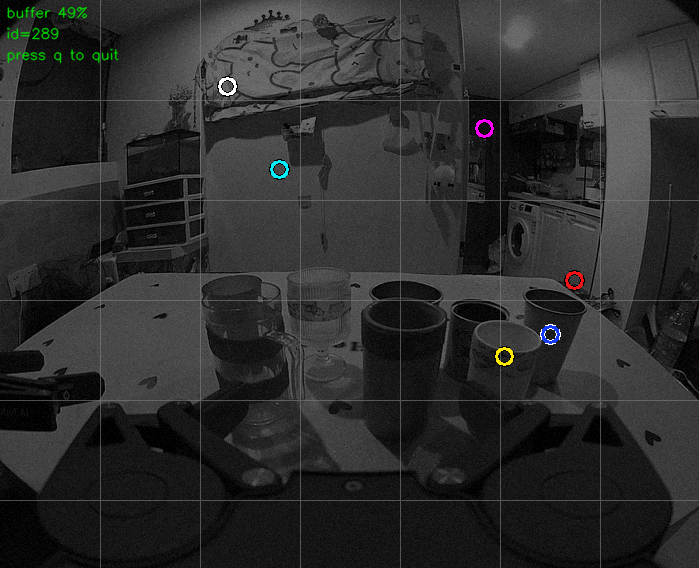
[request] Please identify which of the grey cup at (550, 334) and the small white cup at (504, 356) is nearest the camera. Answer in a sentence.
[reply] In the comparison between the grey cup at (550, 334) and the small white cup at (504, 356), the closer to the camera is the small white cup.
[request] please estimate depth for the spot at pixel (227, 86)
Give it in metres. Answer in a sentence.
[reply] The spot at pixel (227, 86) lies at roughly 1.053 m from the camera.
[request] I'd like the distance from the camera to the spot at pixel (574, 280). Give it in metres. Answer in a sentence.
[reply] As far as I can tell, the spot at pixel (574, 280) is 1.894 m from the camera.
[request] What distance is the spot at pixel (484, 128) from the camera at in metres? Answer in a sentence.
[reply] The camera is separated from the spot at pixel (484, 128) by 2.798 m.
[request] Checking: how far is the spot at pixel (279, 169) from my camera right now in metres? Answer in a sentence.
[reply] The spot at pixel (279, 169) lies at roughly 1.226 m from the camera.
